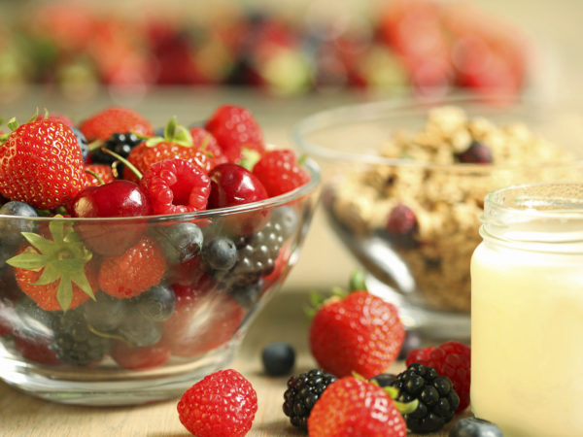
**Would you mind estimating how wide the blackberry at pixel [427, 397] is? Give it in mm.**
22

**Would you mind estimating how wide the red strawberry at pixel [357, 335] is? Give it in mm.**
33

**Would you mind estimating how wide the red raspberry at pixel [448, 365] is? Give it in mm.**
19

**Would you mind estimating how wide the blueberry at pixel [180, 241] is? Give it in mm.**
14

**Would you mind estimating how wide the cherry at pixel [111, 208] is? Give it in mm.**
24

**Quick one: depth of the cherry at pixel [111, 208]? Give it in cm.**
36.4

